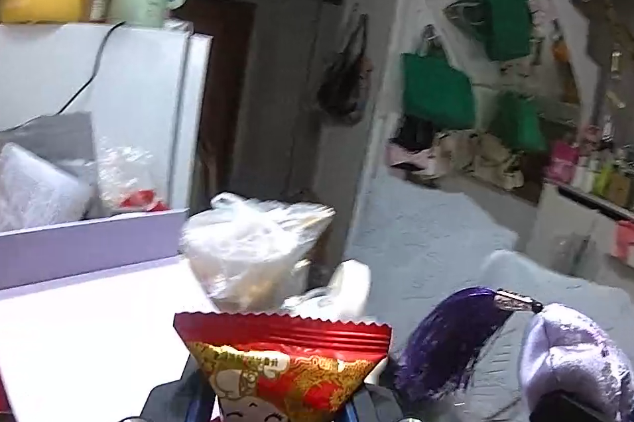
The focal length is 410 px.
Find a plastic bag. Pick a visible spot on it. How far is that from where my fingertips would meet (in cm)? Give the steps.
Where the fingertips would meet: at (266, 350), depth ~ 13.1 cm
Plastic bag: at (250, 248), depth ~ 45.7 cm
Forward = object depth - fingertip depth = 45.7 - 13.1 = 32.6 cm
Right of the fingertips ~ -1.9 cm
Down from the fingertips ~ -3.0 cm
Straight-line distance = sqrt(forward**2 + right**2 + down**2) = sqrt(32.6**2 + (-1.9)**2 + (-3.0)**2) = 32.8 cm
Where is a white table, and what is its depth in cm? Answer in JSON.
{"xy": [84, 341], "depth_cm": 32.4}
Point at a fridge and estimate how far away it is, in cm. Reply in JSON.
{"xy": [111, 109], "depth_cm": 85.0}
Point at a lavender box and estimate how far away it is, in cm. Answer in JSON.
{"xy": [77, 248], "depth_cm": 35.6}
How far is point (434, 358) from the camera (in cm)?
16.7
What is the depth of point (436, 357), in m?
0.167
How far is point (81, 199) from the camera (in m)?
0.454
